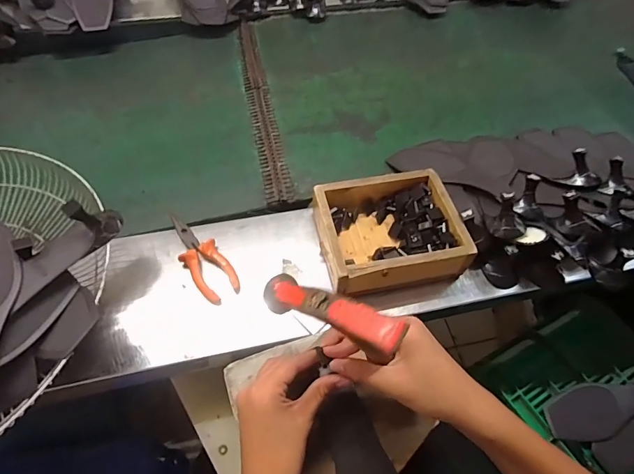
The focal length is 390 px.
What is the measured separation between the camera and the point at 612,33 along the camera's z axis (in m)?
0.902

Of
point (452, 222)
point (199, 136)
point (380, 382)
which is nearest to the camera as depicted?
point (380, 382)

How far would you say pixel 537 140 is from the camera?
0.687m

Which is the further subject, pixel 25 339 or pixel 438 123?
pixel 438 123

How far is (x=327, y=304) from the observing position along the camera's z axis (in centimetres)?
29.9

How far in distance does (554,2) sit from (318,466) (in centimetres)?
117.8

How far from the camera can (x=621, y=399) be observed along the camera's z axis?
0.646 meters

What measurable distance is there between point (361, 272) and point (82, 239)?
0.326 meters

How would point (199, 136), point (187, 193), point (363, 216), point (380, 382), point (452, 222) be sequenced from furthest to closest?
point (199, 136), point (187, 193), point (363, 216), point (452, 222), point (380, 382)

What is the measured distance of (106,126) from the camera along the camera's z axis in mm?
738

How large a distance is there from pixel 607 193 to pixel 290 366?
501 mm

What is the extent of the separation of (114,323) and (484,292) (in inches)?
18.98

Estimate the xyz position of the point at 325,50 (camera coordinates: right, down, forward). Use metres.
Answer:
(0.018, -0.413, 0.867)

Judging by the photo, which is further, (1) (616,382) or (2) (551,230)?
(1) (616,382)

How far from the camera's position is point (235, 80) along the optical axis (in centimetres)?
80.3

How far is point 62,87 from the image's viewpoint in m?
0.826

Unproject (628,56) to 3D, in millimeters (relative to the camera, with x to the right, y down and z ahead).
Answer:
(702, -408, 886)

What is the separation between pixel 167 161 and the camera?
27.17 inches

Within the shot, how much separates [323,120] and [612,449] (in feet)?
2.421

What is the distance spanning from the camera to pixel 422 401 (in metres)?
0.332

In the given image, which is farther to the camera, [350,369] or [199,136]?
[199,136]

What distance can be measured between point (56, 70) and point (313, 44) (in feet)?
1.853

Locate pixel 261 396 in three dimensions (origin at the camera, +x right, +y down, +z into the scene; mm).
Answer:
(-48, 139, 341)
